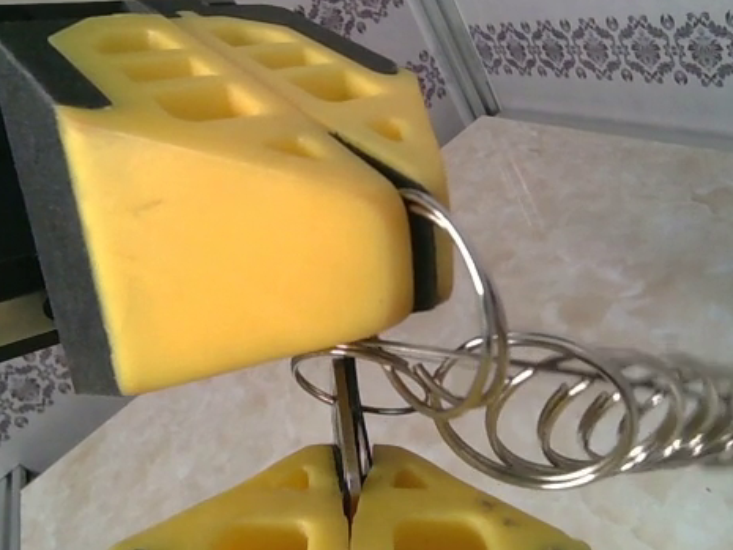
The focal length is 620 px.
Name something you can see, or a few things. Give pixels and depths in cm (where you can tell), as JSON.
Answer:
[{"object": "keyring", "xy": [478, 289]}, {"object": "key", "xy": [349, 415], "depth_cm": 8.8}]

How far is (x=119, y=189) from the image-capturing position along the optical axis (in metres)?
0.063

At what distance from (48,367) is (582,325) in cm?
57.0

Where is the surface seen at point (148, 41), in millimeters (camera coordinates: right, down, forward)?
(-32, -35, 89)

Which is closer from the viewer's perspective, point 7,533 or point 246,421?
point 246,421

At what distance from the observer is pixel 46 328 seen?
12.5 centimetres

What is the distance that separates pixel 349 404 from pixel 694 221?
0.479 meters

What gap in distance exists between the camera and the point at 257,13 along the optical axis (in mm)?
107

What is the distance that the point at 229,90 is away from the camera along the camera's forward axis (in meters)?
0.076

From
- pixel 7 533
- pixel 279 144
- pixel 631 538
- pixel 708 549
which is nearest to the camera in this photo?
pixel 279 144

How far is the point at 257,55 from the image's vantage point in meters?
0.089

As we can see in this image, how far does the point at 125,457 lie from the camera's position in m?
0.622

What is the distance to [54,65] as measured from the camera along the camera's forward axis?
7.4 centimetres

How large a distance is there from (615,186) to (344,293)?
55.6 cm

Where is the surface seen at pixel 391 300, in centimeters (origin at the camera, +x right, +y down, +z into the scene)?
(0.3, 0.3, 6.5)

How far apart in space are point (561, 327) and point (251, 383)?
30.4 centimetres

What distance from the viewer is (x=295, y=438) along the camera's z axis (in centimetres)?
52.4

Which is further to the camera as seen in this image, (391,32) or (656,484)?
(391,32)
